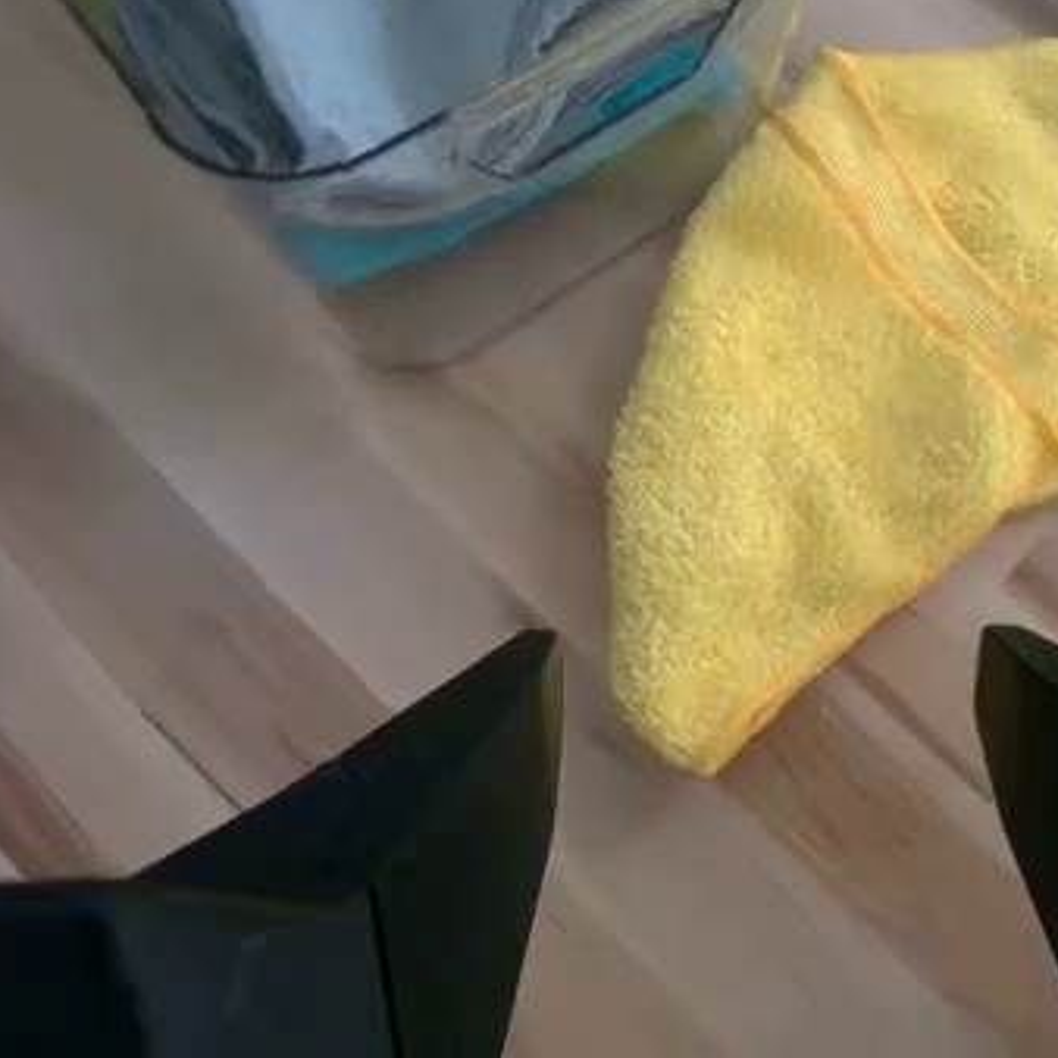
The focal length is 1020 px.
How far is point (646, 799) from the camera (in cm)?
25.5
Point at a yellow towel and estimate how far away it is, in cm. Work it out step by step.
Position in the image: (990, 320)
Opposite edges: (773, 114), (995, 518)
Span in pixels = sqrt((995 - 773)**2 + (518 - 114)**2) = 461 px
Real span ~ 13.4 cm
Depth = focal length * real span / span in pixels = 1020 * 13.4 / 461 = 29.6 cm
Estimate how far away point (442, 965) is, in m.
0.069
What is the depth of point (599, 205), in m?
0.312
